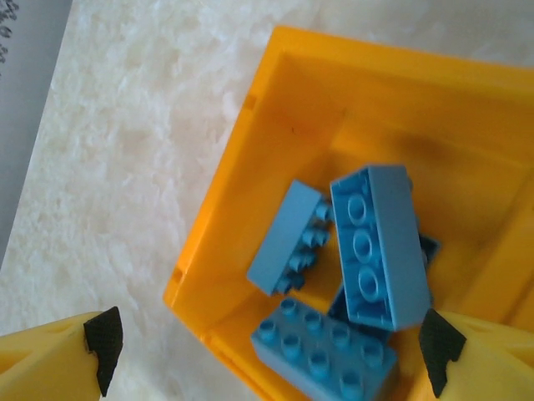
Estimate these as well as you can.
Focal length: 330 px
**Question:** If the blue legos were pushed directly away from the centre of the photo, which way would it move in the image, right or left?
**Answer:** right

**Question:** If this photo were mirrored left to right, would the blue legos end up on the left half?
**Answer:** yes

